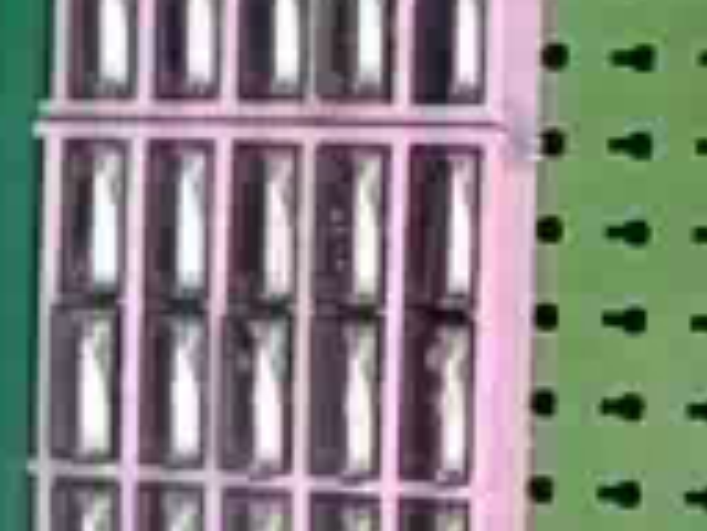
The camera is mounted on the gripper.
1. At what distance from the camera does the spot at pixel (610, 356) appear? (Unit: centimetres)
The camera is 66.9 centimetres from the spot at pixel (610, 356).
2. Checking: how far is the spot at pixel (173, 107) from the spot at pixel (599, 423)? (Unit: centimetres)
Around 29.3 centimetres.
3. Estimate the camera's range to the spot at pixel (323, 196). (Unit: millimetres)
It's 554 millimetres away.
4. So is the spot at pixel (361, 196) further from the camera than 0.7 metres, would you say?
No
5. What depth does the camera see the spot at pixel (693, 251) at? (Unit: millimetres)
656 millimetres from the camera.
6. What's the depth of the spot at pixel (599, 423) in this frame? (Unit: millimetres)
The depth is 671 millimetres.
